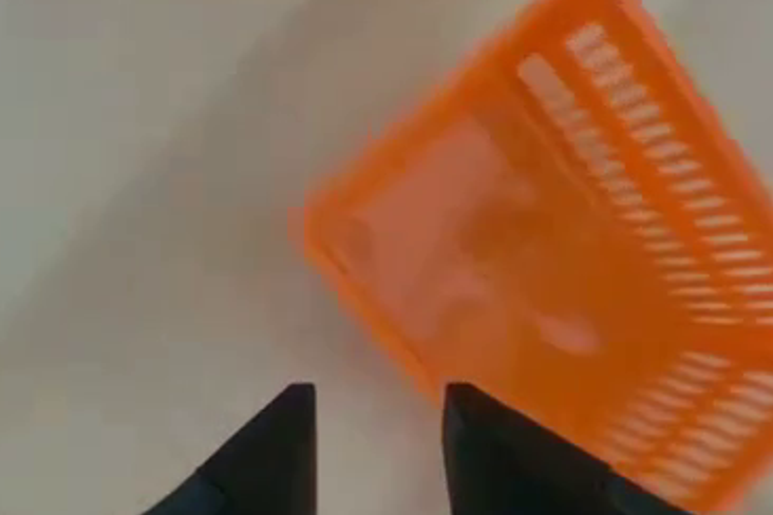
Would a 6 cm advance of the TCP along its approach vector fall short of the top orange basket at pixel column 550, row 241? Yes or no?
Answer:
yes
Estimate the left/right move needed to align the gripper with the top orange basket. Answer in centimetres.
Answer:
right: 8.0 cm
